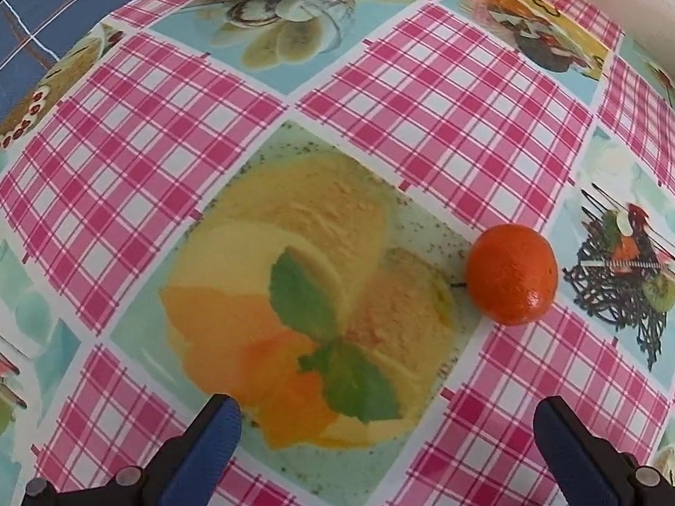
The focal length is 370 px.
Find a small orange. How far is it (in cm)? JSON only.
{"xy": [512, 264], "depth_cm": 11.5}
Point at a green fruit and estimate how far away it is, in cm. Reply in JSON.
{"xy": [662, 291], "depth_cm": 16.8}
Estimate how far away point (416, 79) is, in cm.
16.0
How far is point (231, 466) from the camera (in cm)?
11.2
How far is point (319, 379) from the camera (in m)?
0.125
